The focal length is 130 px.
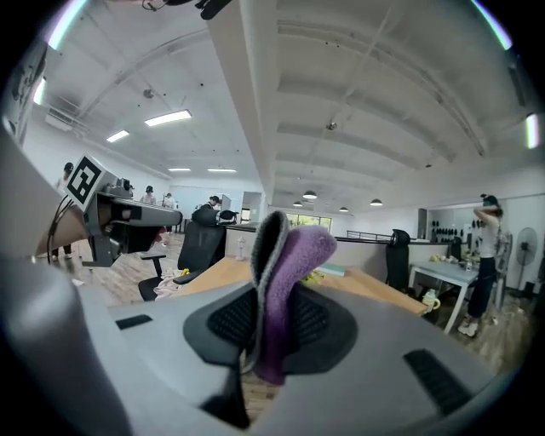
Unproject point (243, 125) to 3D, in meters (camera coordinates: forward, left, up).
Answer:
(1.290, 0.334, 1.032)

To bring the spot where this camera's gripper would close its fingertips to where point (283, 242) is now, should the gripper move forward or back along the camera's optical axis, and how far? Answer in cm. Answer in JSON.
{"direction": "back", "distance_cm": 1.9}

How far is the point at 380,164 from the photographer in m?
3.595

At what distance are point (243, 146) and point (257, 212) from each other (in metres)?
2.782

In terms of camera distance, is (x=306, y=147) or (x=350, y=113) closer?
(x=350, y=113)

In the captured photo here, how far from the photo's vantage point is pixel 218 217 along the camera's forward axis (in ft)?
3.696

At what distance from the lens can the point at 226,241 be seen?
109.5 cm

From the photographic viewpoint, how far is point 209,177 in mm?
5283

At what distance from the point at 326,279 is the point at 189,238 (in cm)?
125.2

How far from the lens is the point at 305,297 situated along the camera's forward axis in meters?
0.073

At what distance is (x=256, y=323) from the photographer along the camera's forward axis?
8.5cm

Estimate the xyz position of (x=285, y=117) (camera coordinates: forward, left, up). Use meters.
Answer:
(2.702, -0.316, 2.379)

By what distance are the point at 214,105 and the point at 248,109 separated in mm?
2118

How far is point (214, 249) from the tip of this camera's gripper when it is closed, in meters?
1.061

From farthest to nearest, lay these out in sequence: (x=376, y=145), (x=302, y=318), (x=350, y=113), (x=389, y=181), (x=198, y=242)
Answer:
1. (x=389, y=181)
2. (x=376, y=145)
3. (x=350, y=113)
4. (x=198, y=242)
5. (x=302, y=318)

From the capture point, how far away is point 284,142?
3.635 metres

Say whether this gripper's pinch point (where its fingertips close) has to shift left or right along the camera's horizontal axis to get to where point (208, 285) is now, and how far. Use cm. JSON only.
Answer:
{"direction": "left", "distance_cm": 29.6}

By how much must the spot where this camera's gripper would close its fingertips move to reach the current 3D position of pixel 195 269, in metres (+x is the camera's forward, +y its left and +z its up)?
(0.867, 0.672, -0.429)

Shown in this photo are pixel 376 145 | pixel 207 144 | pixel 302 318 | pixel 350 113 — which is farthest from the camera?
pixel 207 144

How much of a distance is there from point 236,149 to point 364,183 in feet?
18.679

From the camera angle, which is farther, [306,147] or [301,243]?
[306,147]

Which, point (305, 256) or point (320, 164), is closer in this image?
point (305, 256)

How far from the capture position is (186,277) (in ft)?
2.094

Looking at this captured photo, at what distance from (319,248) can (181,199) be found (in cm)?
651.3

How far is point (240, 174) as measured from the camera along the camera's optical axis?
17.767 feet

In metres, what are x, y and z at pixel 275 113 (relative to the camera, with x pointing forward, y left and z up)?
(2.577, -0.063, 2.398)

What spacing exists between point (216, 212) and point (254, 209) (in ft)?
14.714
